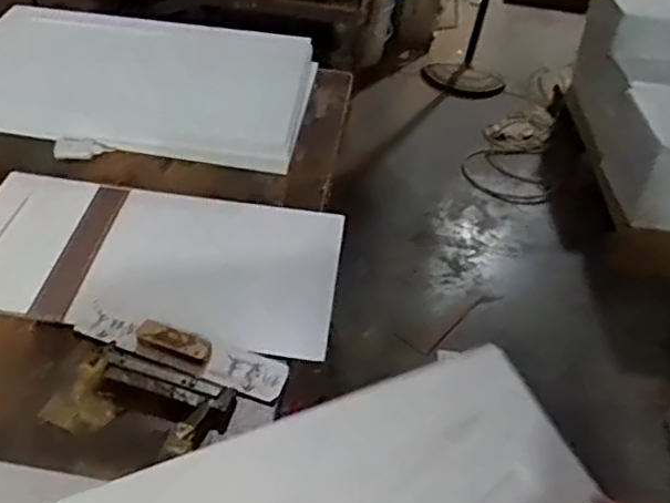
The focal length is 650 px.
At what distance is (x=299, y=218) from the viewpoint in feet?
3.669

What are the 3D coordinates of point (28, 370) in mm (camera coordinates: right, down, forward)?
(-408, 159, 833)

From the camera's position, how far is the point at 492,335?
89.59 inches

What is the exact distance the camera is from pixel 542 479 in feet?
1.766

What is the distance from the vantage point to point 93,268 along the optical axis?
1.099 meters

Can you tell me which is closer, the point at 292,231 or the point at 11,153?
the point at 292,231

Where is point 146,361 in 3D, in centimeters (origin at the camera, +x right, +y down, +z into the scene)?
(-23.6, 13.8, 79.8)

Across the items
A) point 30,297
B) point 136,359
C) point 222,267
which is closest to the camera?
point 136,359

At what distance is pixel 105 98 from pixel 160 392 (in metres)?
0.835

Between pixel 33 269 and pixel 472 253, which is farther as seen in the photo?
pixel 472 253

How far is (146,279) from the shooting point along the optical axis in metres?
1.138

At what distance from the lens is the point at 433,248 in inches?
108.43

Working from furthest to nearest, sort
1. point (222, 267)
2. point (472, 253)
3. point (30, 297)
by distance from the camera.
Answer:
point (472, 253) → point (222, 267) → point (30, 297)

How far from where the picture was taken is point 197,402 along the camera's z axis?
0.768 metres

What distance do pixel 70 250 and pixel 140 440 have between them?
482 mm

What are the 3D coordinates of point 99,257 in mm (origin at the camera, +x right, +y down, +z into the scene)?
(-410, 10, 1101)

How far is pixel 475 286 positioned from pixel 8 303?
2057 mm

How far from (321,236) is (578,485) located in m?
0.664

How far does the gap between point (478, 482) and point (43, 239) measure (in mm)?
822

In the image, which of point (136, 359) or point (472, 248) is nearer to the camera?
point (136, 359)

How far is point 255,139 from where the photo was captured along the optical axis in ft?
4.246

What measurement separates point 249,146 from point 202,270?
267mm

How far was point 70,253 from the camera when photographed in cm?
107.7
